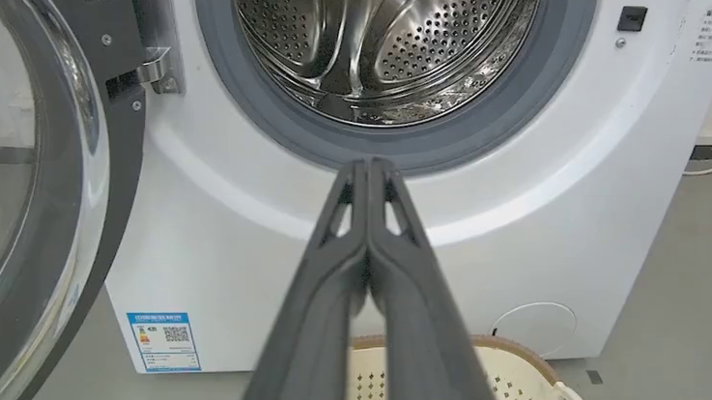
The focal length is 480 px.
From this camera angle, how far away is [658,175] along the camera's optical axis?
0.464m

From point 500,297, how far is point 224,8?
431mm

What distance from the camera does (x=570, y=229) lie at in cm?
50.4

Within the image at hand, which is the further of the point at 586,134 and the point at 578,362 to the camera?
the point at 578,362

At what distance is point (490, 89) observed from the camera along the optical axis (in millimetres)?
476

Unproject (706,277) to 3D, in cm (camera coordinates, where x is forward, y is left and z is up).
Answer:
(79.9, -61.0, -13.8)

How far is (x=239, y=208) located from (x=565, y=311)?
1.345ft

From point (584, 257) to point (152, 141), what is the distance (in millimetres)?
469

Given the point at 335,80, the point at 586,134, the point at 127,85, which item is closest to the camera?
the point at 127,85

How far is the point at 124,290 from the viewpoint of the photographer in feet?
1.763

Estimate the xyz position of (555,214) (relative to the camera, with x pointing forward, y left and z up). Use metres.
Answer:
(0.490, -0.209, -0.016)

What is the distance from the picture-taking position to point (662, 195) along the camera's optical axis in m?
0.480

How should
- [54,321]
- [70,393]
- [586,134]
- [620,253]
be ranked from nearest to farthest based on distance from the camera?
1. [54,321]
2. [586,134]
3. [620,253]
4. [70,393]

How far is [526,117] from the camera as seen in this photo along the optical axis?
1.459 ft

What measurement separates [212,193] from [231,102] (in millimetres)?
93

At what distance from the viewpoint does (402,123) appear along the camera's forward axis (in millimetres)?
498

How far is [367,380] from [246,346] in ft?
0.516

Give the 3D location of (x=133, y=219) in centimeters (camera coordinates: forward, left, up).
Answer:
(48.2, 22.0, -1.9)

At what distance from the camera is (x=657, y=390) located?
0.641m

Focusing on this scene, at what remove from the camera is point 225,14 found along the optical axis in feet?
1.246

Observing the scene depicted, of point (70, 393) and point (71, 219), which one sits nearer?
point (71, 219)

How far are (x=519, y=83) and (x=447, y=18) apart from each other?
0.304 meters

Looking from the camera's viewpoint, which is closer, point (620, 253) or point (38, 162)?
point (38, 162)
